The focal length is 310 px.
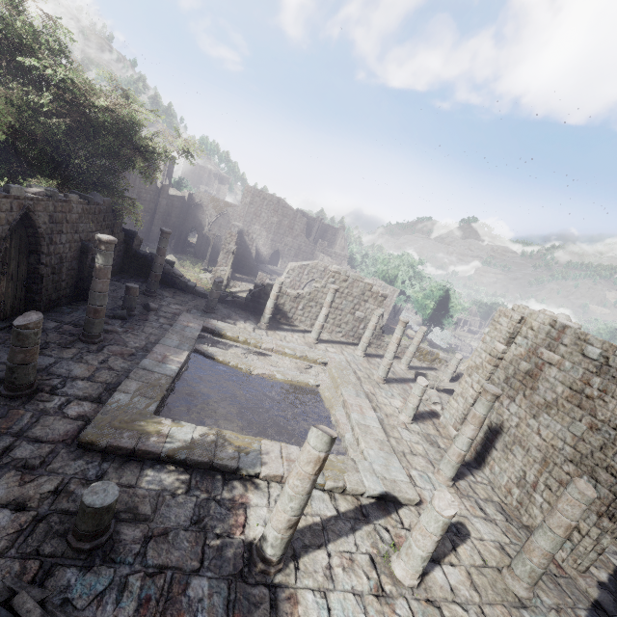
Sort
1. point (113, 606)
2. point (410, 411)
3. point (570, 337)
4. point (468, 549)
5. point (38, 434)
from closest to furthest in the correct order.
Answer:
point (113, 606) → point (38, 434) → point (468, 549) → point (570, 337) → point (410, 411)

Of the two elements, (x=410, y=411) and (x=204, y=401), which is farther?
(x=410, y=411)

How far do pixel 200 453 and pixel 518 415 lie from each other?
39.5ft

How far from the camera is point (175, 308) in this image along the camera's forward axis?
17.8 meters

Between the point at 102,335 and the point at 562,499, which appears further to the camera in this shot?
the point at 102,335

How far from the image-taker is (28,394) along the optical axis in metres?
8.23

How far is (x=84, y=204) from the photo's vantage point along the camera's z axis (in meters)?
13.2

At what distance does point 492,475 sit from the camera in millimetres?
12695

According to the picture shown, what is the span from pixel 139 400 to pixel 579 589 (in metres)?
13.9

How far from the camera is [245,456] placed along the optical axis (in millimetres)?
8516

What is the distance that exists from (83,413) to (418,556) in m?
9.13

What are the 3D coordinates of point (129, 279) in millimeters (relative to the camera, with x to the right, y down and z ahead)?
(-11105, -1826, 19156)

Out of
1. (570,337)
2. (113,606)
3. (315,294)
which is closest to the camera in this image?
(113,606)

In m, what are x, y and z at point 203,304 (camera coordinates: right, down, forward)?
(-6.79, -0.28, 20.03)

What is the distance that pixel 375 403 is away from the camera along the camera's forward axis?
1517 centimetres

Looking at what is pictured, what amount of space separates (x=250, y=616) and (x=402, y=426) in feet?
33.1

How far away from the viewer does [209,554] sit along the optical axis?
6.16 meters

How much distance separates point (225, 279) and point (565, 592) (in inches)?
1147

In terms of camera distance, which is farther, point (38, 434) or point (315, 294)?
point (315, 294)

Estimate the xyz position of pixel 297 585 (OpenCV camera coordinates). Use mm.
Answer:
(-224, 5598, 6230)

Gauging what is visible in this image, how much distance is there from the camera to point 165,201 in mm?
42781

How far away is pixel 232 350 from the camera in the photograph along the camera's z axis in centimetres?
1590

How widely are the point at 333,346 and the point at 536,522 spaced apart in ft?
42.0
